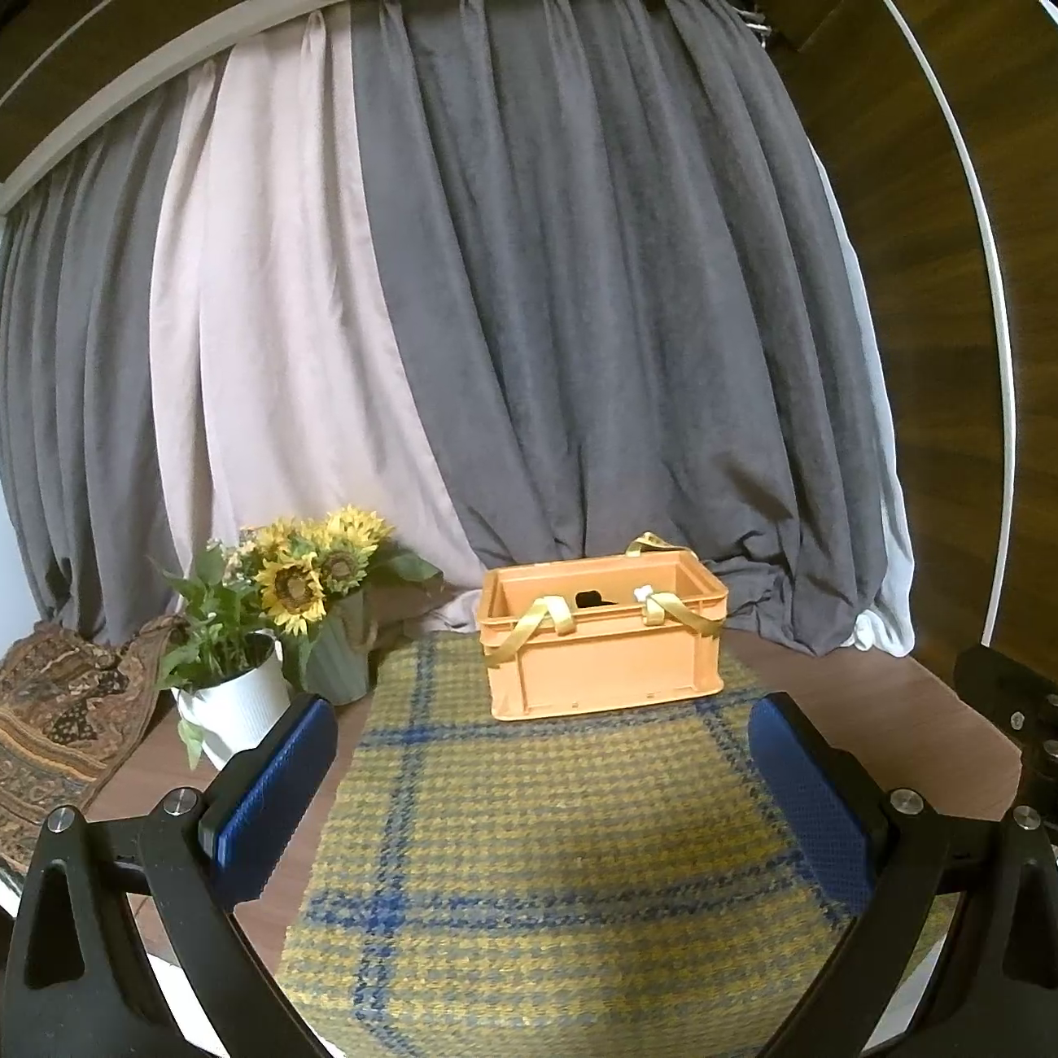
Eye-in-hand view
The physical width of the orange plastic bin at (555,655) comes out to 279 mm.
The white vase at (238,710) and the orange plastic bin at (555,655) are 356 mm apart.
